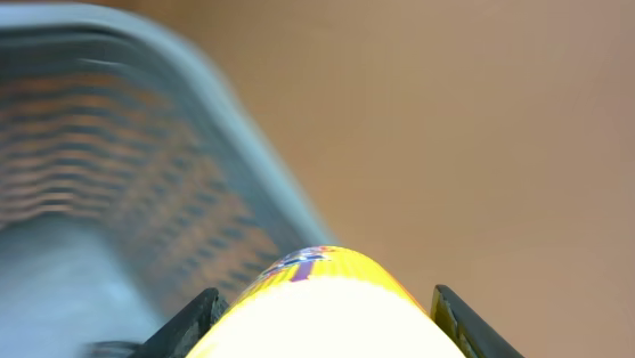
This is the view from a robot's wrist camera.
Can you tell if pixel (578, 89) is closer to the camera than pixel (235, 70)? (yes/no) yes
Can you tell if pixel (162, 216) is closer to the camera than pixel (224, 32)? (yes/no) yes
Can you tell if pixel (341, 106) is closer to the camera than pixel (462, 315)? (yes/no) no
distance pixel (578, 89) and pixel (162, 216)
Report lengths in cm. 46.0 cm
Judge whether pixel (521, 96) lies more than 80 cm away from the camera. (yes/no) no
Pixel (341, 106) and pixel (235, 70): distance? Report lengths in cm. 20.4 cm
